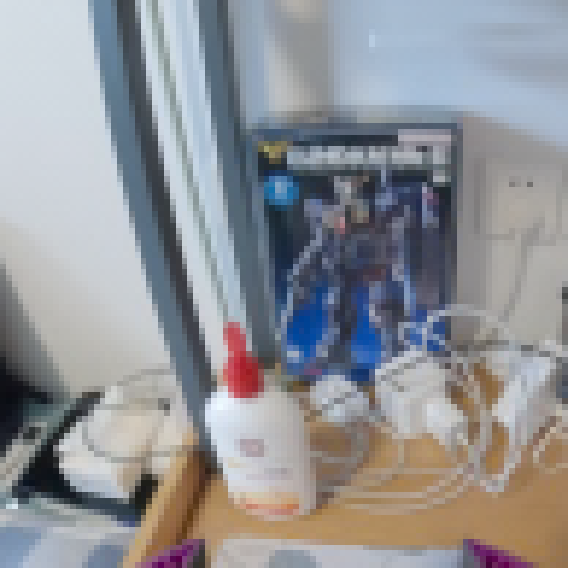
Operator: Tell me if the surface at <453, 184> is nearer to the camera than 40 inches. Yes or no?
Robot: Yes
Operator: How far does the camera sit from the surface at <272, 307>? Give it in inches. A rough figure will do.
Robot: The surface at <272, 307> sits about 23 inches away.
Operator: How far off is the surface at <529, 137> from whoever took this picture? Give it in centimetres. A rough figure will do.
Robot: 47 centimetres from the camera.
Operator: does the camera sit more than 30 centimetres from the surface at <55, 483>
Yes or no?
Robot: Yes
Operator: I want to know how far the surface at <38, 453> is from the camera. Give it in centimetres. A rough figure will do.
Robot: The depth is 74 centimetres.
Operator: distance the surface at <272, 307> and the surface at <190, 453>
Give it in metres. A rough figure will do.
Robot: Roughly 0.19 metres in a straight line.
